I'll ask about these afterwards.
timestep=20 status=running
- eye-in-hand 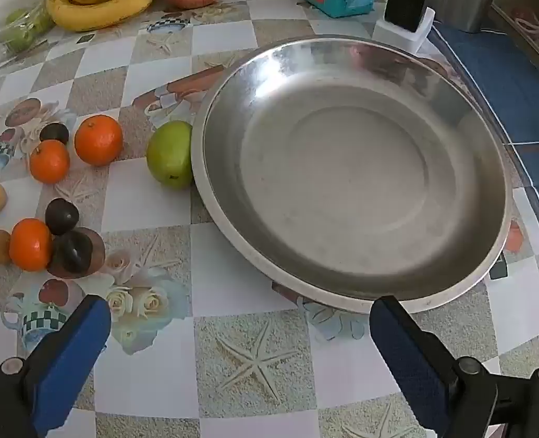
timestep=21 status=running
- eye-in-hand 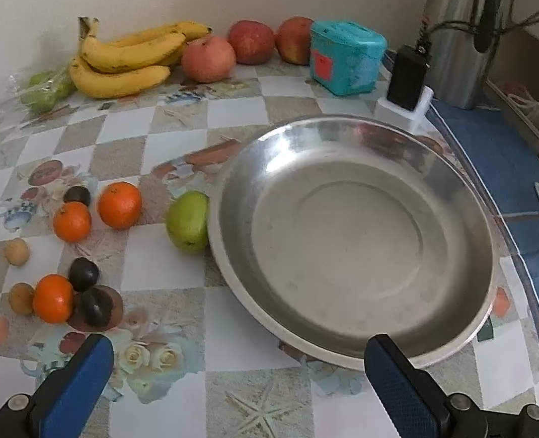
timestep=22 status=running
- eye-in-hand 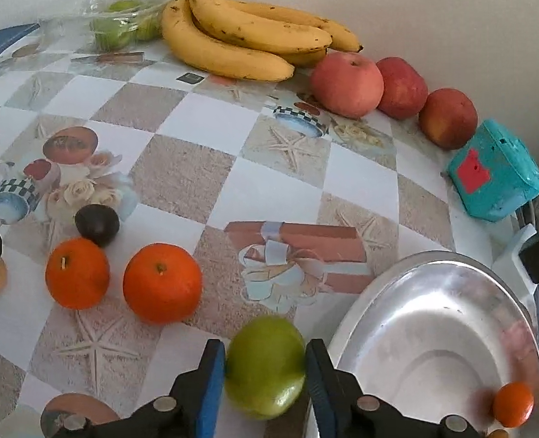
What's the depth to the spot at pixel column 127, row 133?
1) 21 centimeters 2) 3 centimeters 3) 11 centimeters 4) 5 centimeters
1
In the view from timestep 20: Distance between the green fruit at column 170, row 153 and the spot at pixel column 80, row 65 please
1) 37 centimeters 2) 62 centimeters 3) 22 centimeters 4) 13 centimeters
3
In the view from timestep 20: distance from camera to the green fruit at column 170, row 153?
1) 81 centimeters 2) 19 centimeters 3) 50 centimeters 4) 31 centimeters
2
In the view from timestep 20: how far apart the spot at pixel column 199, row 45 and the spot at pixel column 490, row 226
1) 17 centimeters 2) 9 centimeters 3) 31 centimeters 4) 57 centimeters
3
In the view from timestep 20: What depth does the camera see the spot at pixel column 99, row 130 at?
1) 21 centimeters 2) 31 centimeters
1
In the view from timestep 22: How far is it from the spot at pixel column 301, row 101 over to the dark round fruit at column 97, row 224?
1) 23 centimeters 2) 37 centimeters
1
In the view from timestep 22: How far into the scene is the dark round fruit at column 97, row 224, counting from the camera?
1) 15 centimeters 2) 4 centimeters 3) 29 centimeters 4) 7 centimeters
1
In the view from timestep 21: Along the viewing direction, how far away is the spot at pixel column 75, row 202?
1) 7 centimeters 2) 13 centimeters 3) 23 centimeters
3
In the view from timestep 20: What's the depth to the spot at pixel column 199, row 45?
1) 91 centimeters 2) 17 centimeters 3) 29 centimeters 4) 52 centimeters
3
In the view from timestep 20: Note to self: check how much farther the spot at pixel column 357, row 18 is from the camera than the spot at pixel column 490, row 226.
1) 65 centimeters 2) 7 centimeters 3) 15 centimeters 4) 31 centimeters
3
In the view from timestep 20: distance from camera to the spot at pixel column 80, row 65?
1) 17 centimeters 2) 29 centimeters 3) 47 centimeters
2
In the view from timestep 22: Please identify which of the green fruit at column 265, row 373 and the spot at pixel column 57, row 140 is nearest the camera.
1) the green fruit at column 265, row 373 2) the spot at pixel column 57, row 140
1
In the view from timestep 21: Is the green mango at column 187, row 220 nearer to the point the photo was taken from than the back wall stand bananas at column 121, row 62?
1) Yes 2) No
1
